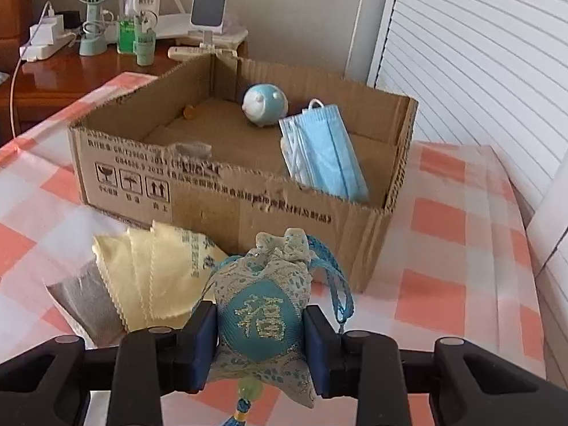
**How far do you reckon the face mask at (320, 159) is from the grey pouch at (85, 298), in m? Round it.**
0.20 m.

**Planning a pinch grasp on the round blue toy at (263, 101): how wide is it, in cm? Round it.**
5 cm.

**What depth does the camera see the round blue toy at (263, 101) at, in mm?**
437 mm.

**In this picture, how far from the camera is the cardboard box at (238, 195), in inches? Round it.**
11 in.

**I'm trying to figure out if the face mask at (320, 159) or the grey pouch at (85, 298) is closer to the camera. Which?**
The grey pouch.

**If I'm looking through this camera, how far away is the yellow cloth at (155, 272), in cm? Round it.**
27 cm.

